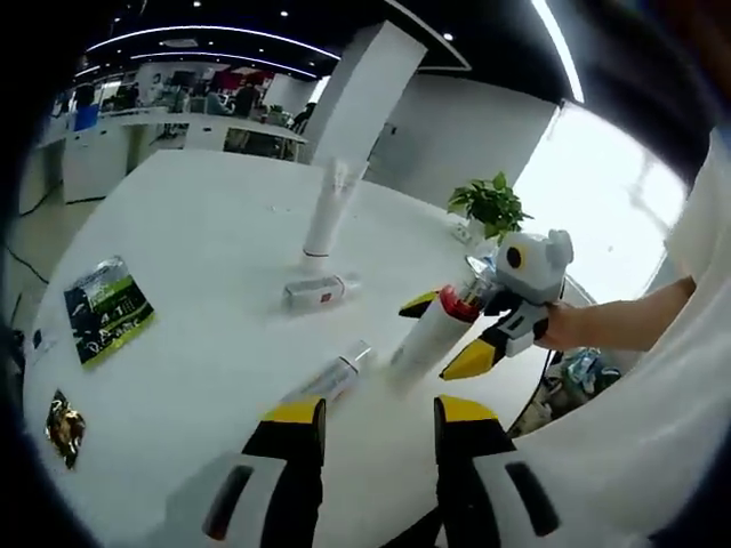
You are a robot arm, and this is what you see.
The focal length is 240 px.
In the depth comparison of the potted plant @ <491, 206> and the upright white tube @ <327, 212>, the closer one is the upright white tube.
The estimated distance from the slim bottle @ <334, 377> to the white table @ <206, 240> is 300 millimetres.
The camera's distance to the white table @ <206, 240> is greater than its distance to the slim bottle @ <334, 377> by 99 millimetres.
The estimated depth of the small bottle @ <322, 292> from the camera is 311 millimetres.
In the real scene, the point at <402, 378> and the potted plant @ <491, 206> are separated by 924 millimetres, point to point.
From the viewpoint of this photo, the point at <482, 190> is 999 millimetres away.
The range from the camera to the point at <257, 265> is 327 millimetres.
